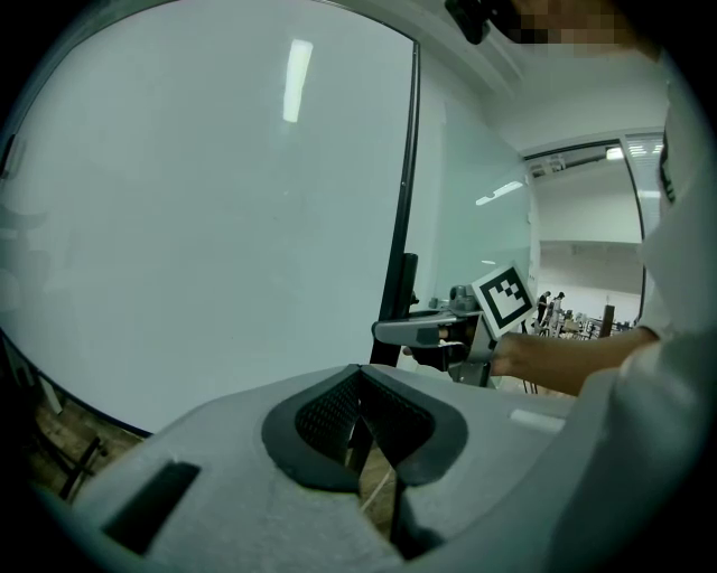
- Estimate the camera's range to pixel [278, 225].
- ~15.0 centimeters
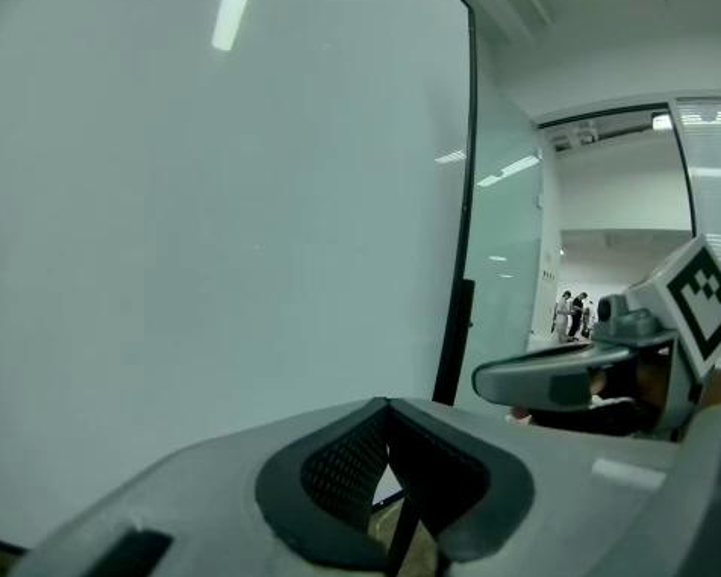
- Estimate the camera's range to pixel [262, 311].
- ~22.1 centimeters
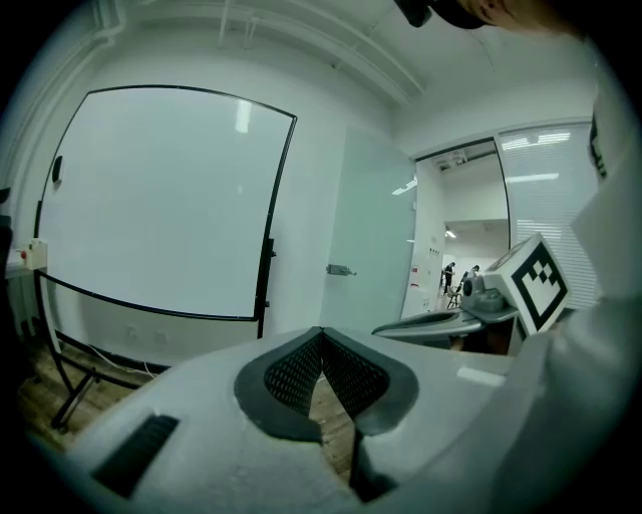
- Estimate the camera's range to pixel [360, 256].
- ~123.5 centimeters
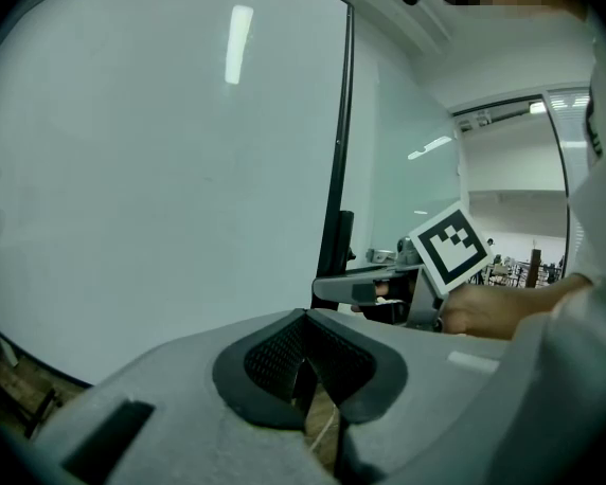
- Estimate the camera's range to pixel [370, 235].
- ~82.0 centimeters
